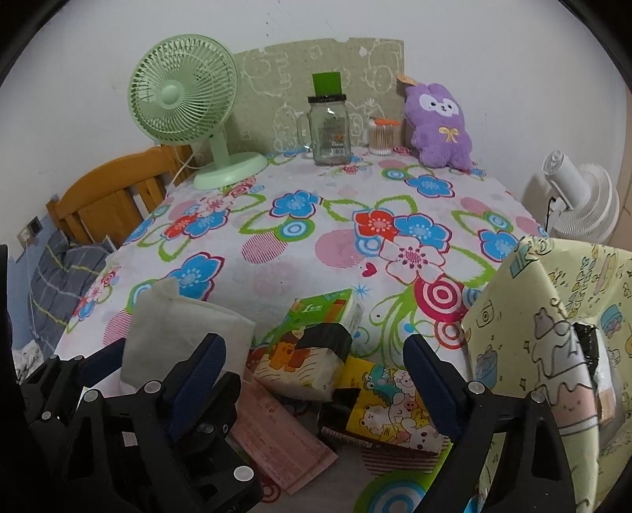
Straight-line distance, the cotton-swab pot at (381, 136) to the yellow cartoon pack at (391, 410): 0.493 m.
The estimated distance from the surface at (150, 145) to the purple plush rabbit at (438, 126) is 0.735 m.
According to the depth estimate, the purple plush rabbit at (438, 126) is 0.365 m from the camera.
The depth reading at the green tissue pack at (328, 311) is 0.149 m.
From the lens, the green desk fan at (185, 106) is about 0.286 m away.
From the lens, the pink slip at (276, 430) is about 0.124 m away.
